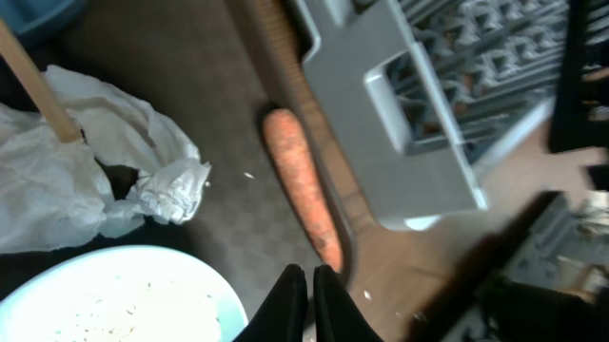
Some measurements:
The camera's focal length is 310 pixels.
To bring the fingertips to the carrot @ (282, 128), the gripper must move 2 cm to the left, 1 cm up and 13 cm forward.
